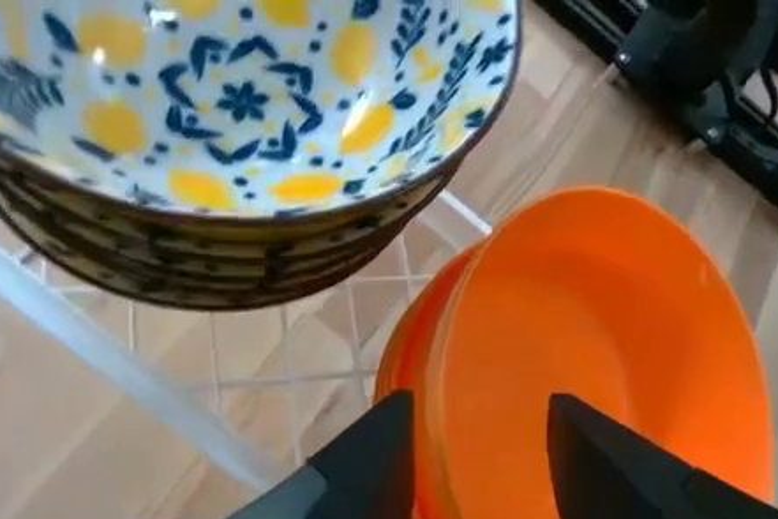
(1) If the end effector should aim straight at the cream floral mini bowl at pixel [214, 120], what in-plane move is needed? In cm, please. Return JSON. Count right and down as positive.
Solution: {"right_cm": -6.9, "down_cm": -5.4}
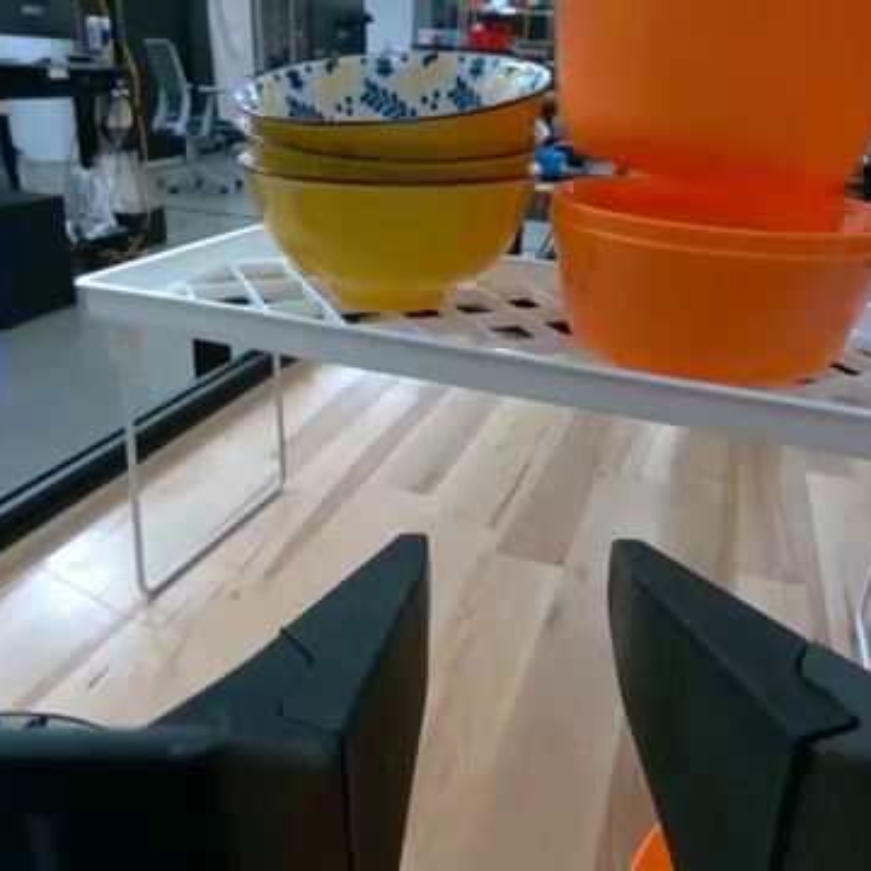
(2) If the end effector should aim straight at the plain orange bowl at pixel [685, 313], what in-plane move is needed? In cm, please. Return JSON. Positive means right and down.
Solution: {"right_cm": 5.8, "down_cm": -1.1}
